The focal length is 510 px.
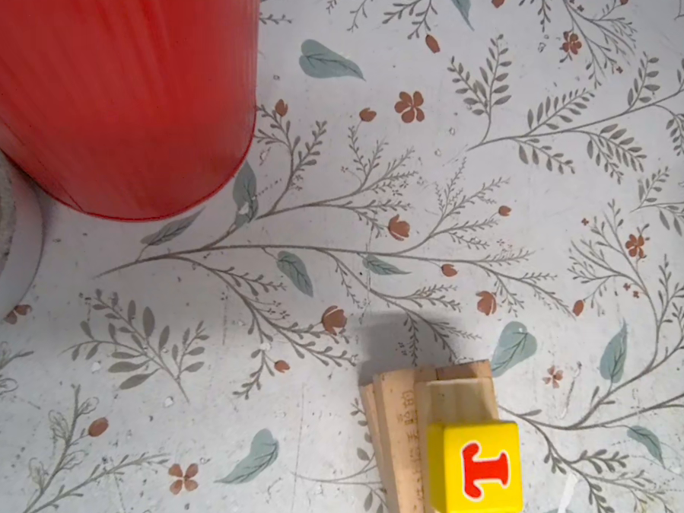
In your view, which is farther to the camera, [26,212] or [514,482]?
[26,212]

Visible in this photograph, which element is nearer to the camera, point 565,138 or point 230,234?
point 230,234

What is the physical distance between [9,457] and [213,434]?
0.075m

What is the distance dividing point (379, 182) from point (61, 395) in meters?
0.163

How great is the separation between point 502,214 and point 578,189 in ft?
0.162

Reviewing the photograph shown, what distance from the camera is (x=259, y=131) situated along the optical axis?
0.253 meters

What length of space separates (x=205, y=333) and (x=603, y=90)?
0.821 feet

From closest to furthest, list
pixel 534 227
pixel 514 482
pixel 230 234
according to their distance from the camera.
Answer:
pixel 514 482 → pixel 230 234 → pixel 534 227

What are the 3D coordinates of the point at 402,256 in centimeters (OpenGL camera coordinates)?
(3.0, -0.1, -25.0)

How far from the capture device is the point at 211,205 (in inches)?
9.49

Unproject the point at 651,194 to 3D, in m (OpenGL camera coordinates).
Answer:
(0.177, 0.033, -0.283)

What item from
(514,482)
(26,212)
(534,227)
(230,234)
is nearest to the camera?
(514,482)

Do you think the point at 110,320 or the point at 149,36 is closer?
the point at 149,36

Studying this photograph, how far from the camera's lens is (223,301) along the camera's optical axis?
0.760 ft

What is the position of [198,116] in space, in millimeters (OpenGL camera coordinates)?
(-47, 42, -182)

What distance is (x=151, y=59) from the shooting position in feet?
0.478

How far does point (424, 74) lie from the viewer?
275 millimetres

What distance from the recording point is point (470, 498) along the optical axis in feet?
0.546

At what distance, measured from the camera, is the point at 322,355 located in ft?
0.765

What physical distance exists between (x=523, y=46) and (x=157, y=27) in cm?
21.9

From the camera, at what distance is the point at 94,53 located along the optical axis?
0.134 meters

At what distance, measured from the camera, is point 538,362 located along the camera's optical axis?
24.9 centimetres

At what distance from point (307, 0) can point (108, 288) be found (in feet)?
0.531
